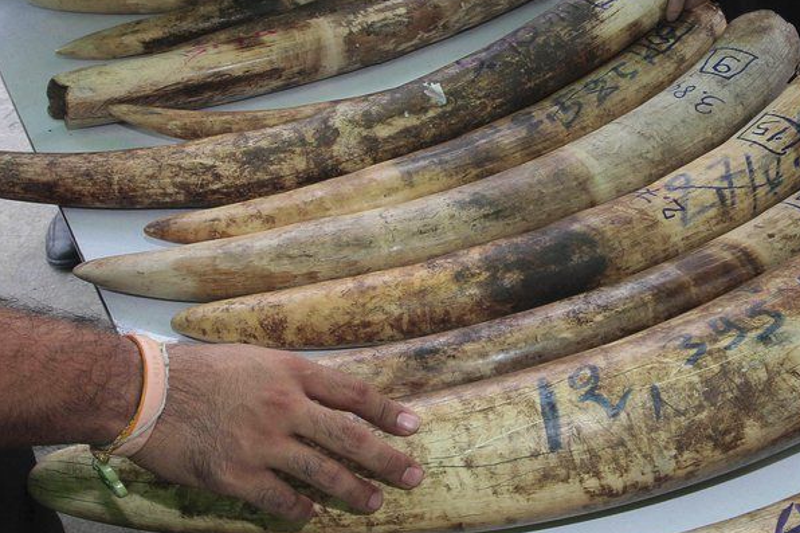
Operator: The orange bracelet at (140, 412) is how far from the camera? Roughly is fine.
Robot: 60 cm
